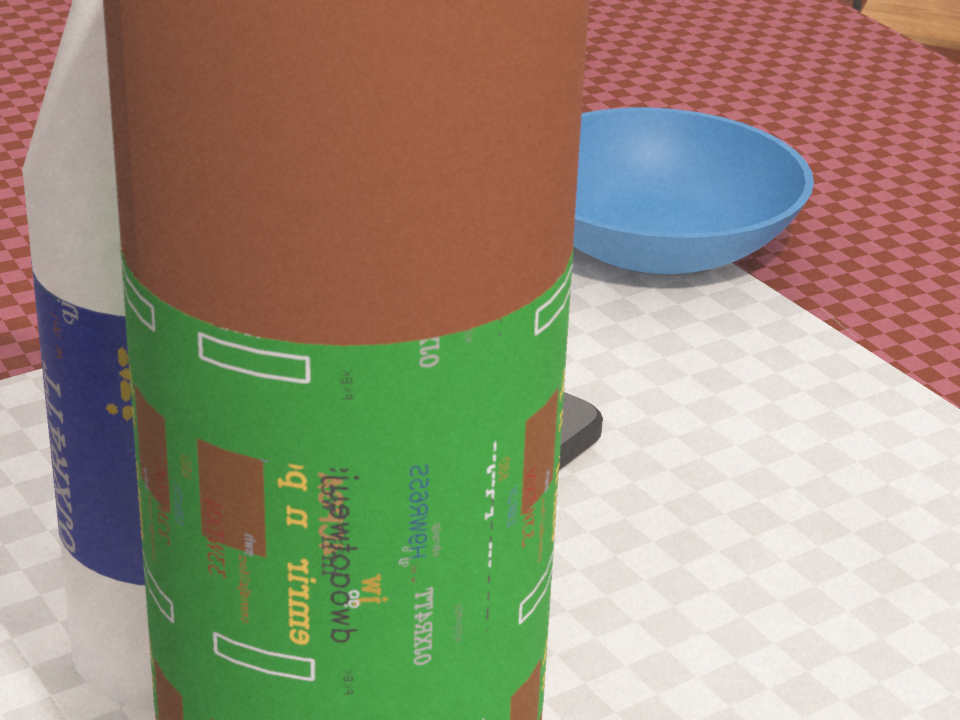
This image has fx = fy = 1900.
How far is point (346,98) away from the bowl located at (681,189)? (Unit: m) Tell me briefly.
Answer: The estimated distance from the bowl located at (681,189) to point (346,98) is 0.434 metres.
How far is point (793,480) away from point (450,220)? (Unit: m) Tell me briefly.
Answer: The estimated distance from point (450,220) to point (793,480) is 0.276 metres.
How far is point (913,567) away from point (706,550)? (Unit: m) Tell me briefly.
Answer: The estimated distance from point (706,550) to point (913,567) is 0.059 metres.
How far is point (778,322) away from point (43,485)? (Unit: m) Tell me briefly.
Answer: The estimated distance from point (43,485) to point (778,322) is 0.257 metres.
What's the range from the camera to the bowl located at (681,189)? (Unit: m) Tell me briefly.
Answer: The bowl located at (681,189) lies at roughly 0.733 metres from the camera.
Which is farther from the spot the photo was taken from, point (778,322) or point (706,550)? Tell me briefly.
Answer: Ranking point (778,322) and point (706,550) by depth, the farther comes out as point (778,322).
